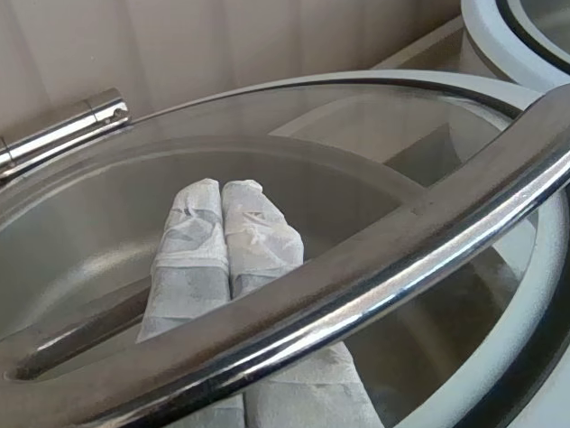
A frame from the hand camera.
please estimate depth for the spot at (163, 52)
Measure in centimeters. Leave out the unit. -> 45
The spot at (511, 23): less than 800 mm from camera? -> yes
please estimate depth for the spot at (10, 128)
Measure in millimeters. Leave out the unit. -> 395
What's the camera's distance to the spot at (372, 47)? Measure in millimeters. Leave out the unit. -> 600
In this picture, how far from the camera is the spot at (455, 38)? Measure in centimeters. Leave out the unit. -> 61
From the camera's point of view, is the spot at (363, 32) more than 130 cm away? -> no
